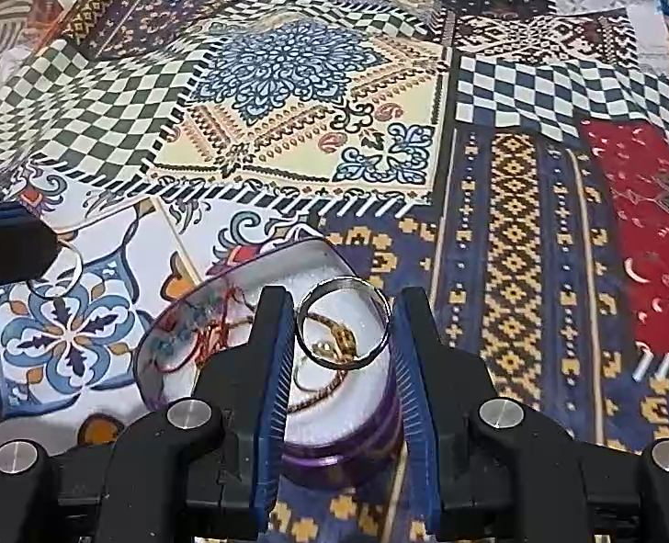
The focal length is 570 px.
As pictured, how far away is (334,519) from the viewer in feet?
0.62

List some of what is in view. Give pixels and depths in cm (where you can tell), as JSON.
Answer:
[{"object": "bedspread", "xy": [536, 202], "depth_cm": 27.6}, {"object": "silver ring", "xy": [342, 322]}, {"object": "box", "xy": [342, 424], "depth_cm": 18.3}]

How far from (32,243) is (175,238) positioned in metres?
0.15

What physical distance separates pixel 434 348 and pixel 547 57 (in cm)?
52.3

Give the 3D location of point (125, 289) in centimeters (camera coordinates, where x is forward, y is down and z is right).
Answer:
(28.0, 1.2, -10.7)

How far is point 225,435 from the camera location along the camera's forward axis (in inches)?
3.24

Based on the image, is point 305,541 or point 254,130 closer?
point 305,541

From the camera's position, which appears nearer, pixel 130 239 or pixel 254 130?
pixel 130 239

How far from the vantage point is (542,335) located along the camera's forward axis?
22.7 cm

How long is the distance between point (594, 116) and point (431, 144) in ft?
0.44

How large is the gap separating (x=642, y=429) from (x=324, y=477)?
120mm

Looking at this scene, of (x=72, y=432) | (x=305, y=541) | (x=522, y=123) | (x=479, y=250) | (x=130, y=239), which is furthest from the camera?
(x=522, y=123)

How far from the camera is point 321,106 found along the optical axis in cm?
33.6

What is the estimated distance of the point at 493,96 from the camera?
352mm

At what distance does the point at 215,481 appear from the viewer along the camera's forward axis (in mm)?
75

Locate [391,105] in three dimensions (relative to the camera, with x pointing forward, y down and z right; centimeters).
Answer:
(33.4, -10.0, 3.5)

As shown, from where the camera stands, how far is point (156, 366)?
0.705ft

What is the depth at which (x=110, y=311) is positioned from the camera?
271 mm
